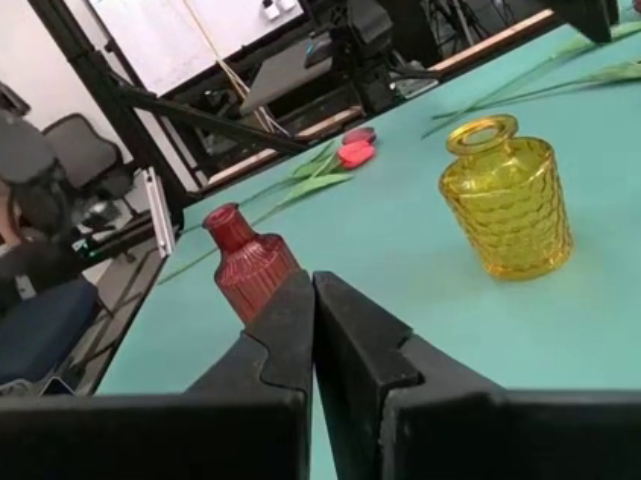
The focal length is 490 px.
If a hook dragged the yellow vase at pixel [500, 181] horizontally until it reached the nearer side edge of the picture, would it move right or left?
(1) right
(2) left
1

Switching this landscape shot to portrait by rotating it 90 degrees to the right, is the red vase at pixel [257, 265] below or above the yellow vase at pixel [500, 181]?
(1) below
(2) above
2

